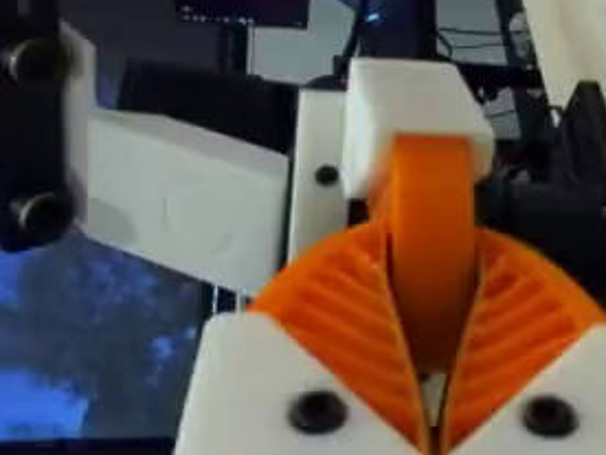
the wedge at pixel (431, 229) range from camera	170 mm.
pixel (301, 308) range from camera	168 mm.
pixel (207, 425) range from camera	137 mm.
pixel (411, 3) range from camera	885 mm.
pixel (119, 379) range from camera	2058 mm.
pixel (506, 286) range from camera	168 mm.
